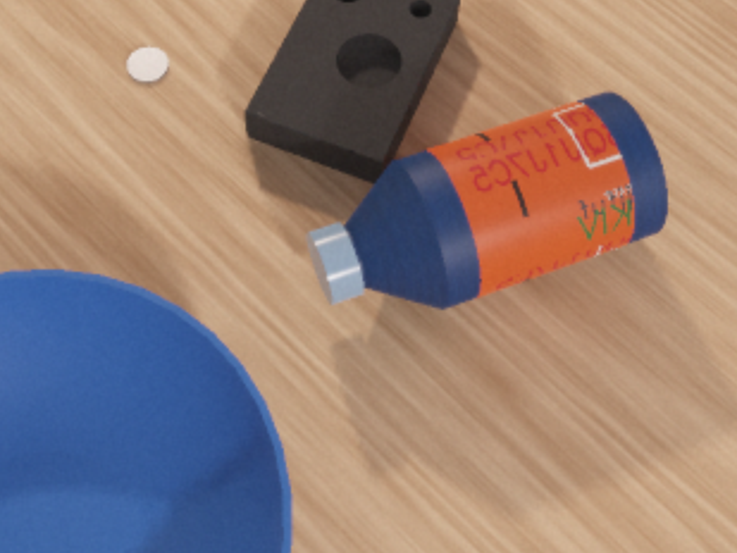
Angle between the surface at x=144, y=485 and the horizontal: 5 deg
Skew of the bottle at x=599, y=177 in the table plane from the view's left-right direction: 21 deg
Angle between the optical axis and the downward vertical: 24 deg
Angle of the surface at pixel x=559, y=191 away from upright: 63 deg
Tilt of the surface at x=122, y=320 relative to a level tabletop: 59 deg
